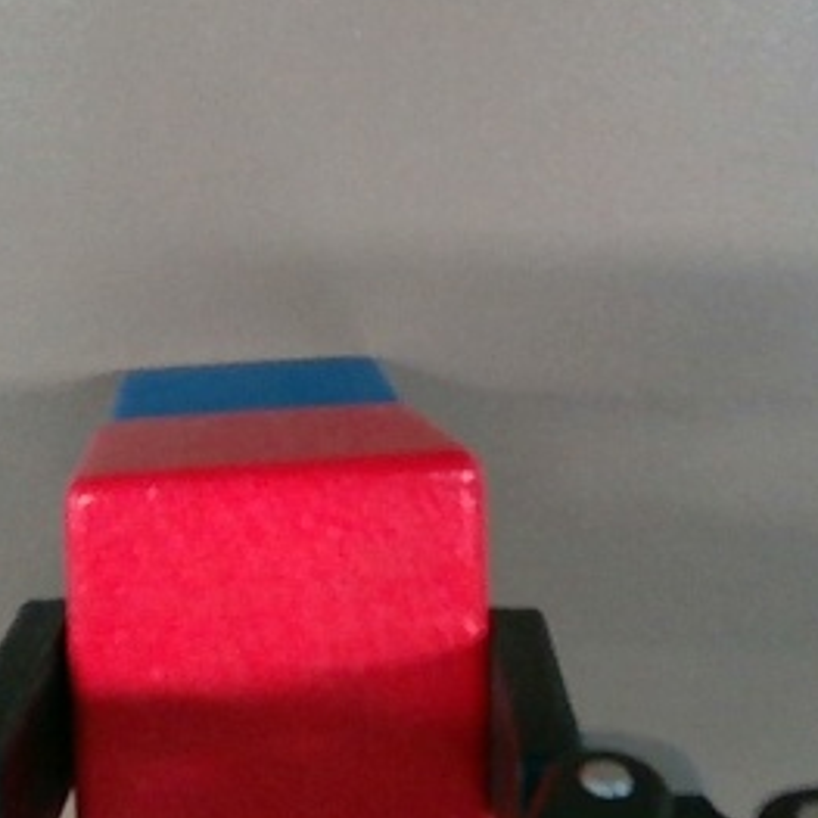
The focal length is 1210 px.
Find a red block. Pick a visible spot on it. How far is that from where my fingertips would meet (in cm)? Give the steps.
Where the fingertips would meet: pixel (292, 673), depth ≈ 16.4 cm
Red block: pixel (278, 570), depth ≈ 14.4 cm
Forward = object depth - fingertip depth = 14.4 - 16.4 = -2.0 cm
Right of the fingertips ≈ 0.0 cm
Down from the fingertips ≈ -1.9 cm
Total distance = sqrt(forward^2 + right^2 + down^2) = sqrt((-2.0)^2 + 0.0^2 + (-1.9)^2) = 2.8 cm
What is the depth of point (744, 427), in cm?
25.1
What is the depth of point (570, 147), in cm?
24.0
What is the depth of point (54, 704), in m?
0.14
